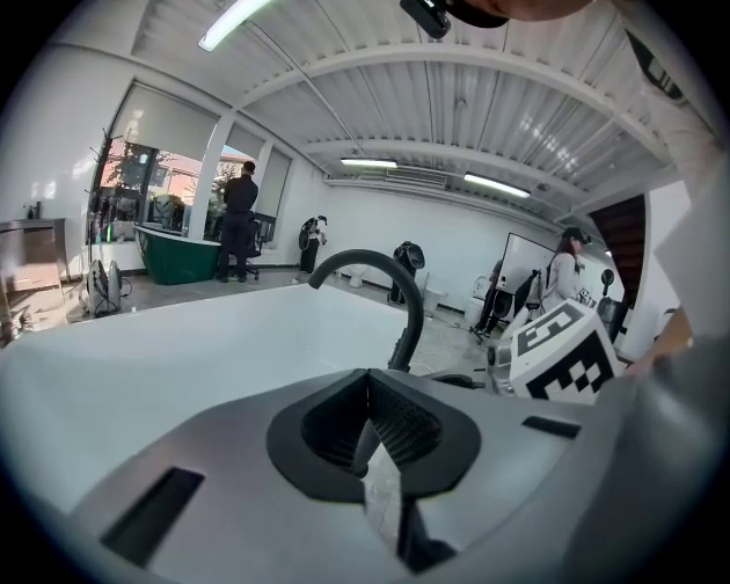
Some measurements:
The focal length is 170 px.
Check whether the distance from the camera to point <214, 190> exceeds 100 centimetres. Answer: Yes.
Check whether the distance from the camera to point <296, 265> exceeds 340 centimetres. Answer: Yes.
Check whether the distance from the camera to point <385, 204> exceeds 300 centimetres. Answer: Yes.
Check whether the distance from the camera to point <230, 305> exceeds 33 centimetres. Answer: Yes.
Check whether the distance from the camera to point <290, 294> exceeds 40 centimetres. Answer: Yes.
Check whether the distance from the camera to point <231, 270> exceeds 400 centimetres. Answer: No.
